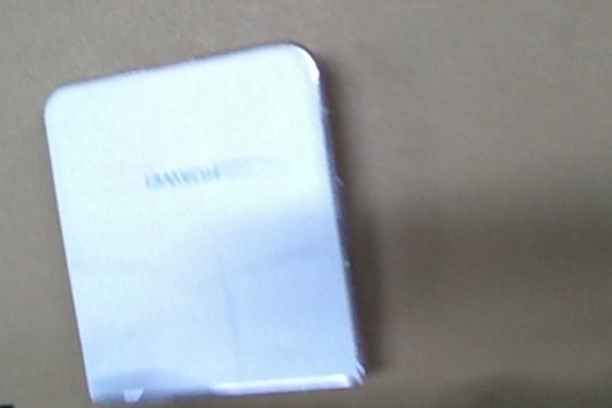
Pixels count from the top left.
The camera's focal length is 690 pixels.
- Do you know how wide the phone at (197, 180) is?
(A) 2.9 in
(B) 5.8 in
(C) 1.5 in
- A
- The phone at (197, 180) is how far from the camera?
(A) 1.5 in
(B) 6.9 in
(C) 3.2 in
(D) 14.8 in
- B
